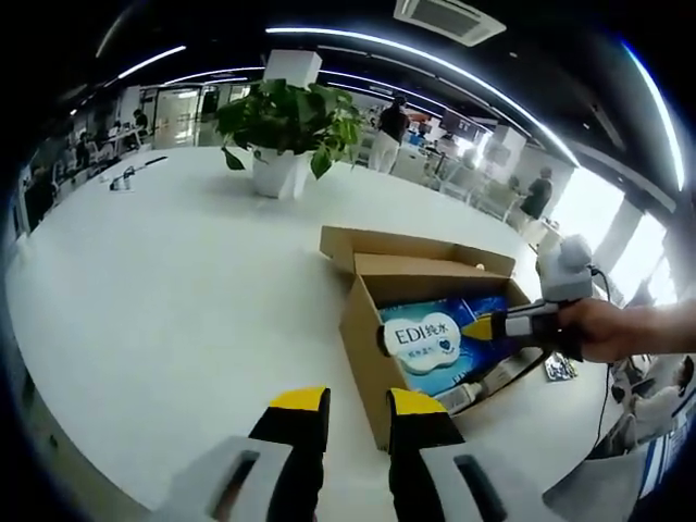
**How far does the surface at (243,415) lie from the point of view of this shot, in centimetres?**
17 cm

**What depth would a depth sensor at the camera report for the surface at (458,120), in centimetres?**
238 cm

**Depth estimate for the surface at (507,335), please. In centimetres, please.**
22 cm

